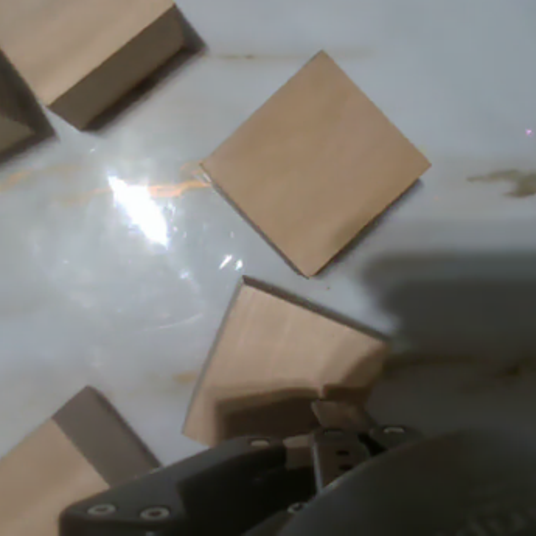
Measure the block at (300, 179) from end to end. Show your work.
Actual span ≈ 6.0 cm
Edges: (253, 224), (376, 108)
Span in the image = sqrt((376 - 253)^2 + (224 - 108)^2) = 169 px
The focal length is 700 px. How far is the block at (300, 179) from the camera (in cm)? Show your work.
Depth = focal length * actual span / span in the image = 700 * 6.0 / 169 = 24.9 cm
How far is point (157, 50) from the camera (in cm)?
28.6
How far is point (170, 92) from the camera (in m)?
0.310
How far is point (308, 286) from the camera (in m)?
0.311
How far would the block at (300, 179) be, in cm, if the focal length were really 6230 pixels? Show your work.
Depth = focal length * actual span / span in the image = 6230 * 6.0 / 169 = 221.2 cm
